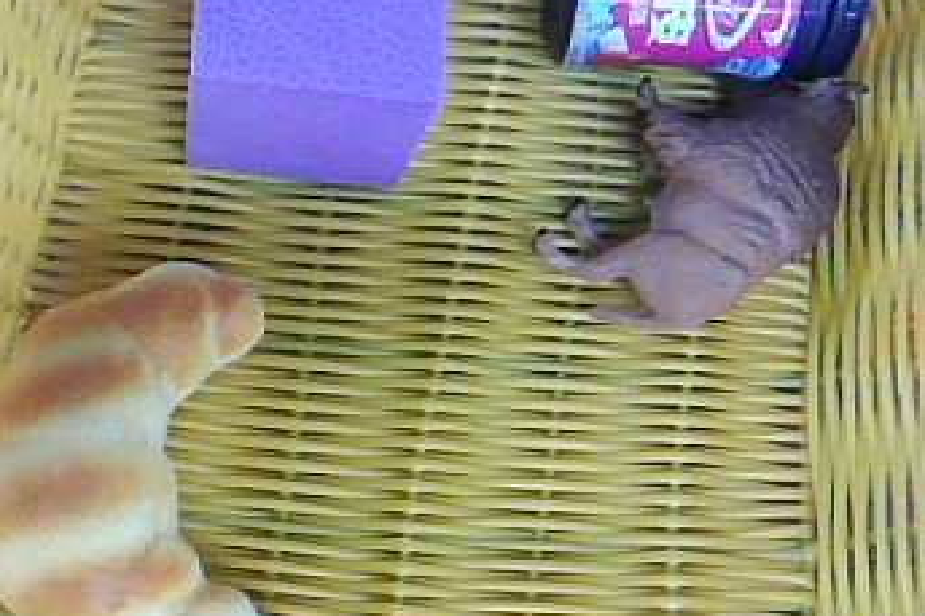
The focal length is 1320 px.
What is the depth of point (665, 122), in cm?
35.7
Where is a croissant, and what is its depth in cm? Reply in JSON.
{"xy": [79, 547], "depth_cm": 29.6}
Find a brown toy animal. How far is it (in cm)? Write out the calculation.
Location: (748, 178)
Opposite edges: (621, 322), (786, 83)
Size in the image = sqrt((786 - 621)^2 + (322 - 83)^2) = 290 px
Actual size: about 8.0 cm
Depth = focal length * actual size / size in the image = 1320 * 8.0 / 290 = 36.4 cm
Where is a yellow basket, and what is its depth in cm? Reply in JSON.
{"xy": [767, 576], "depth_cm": 34.7}
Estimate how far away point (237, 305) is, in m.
0.336
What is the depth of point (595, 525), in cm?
34.7
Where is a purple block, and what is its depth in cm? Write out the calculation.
Location: (318, 39)
Opposite edges: (197, 9), (444, 26)
Size in the image = sqrt((444 - 197)^2 + (26 - 9)^2) = 248 px
Actual size: about 5.9 cm
Depth = focal length * actual size / size in the image = 1320 * 5.9 / 248 = 31.4 cm
